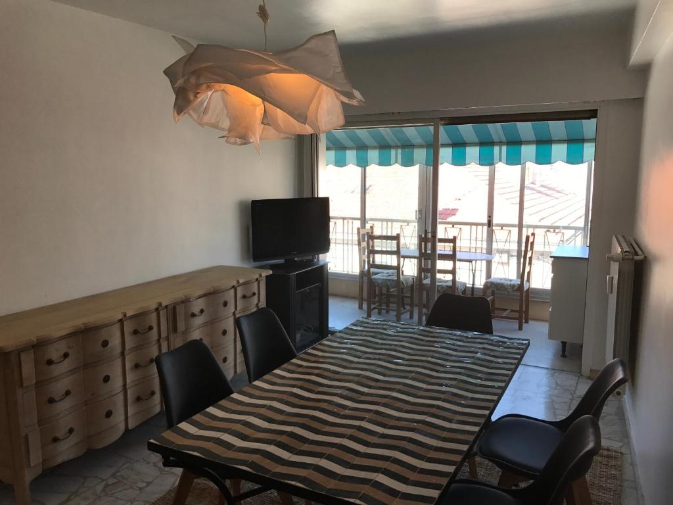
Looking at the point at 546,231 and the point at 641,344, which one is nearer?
the point at 641,344

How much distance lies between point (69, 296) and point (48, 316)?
1.39ft

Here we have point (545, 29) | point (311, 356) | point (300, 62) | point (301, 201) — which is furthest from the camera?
point (301, 201)

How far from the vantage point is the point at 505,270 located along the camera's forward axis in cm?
662

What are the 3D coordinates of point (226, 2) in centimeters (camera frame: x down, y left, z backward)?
(-151, 67, -309)

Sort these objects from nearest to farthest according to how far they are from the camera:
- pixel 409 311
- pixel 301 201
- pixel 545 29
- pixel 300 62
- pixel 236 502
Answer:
pixel 300 62 < pixel 236 502 < pixel 545 29 < pixel 301 201 < pixel 409 311

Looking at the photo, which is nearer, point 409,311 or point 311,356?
point 311,356

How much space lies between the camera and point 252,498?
8.39 ft

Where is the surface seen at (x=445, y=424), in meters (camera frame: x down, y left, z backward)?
(0.60, -0.38, -1.79)

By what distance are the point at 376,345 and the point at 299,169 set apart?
3017mm

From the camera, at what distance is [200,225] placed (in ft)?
13.6

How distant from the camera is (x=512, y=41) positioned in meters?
4.05

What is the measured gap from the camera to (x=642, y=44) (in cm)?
295

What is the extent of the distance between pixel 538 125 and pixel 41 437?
18.6 feet

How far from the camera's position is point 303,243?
4836 millimetres

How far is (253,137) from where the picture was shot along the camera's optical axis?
1976 millimetres

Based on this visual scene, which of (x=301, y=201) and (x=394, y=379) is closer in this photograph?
(x=394, y=379)

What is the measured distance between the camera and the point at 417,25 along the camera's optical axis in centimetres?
363

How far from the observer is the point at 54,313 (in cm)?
279

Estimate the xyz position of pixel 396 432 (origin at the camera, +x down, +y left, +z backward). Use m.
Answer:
(0.61, -0.20, -1.73)

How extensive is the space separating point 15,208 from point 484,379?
2604mm

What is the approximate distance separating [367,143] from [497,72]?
111 inches

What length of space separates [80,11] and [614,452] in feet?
13.6
